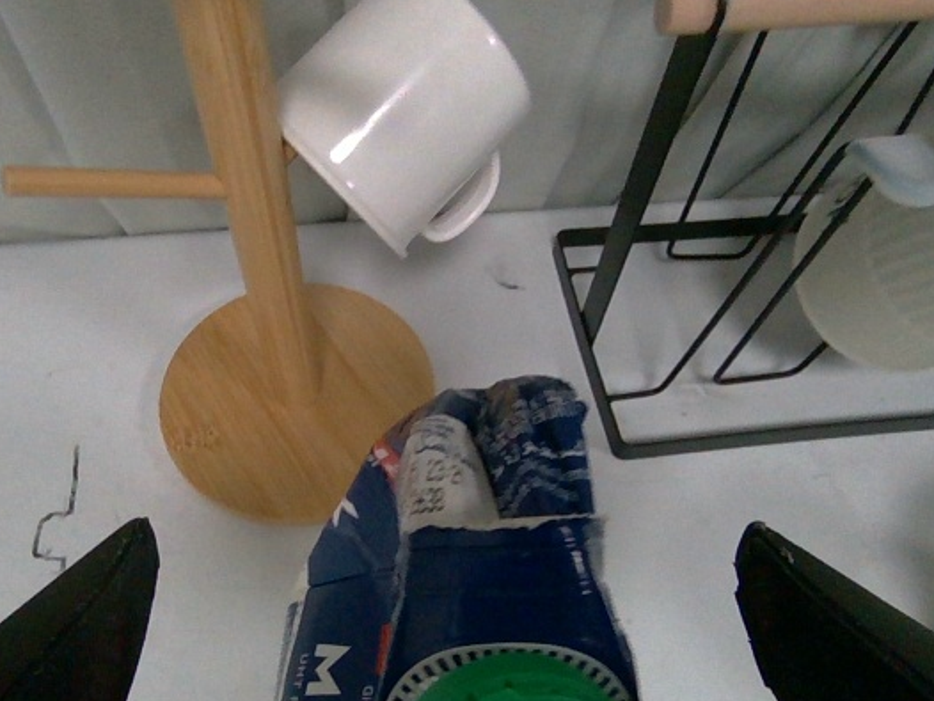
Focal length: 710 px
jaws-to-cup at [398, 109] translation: 0.00m to the left, then 0.03m up, then 0.14m forward
